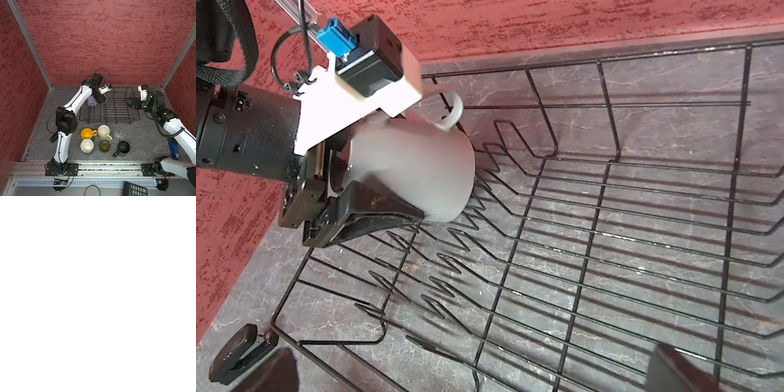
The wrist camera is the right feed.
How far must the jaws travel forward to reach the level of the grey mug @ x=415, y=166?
18.8 cm more.
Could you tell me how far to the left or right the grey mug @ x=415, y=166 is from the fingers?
About 4.2 cm to the left.
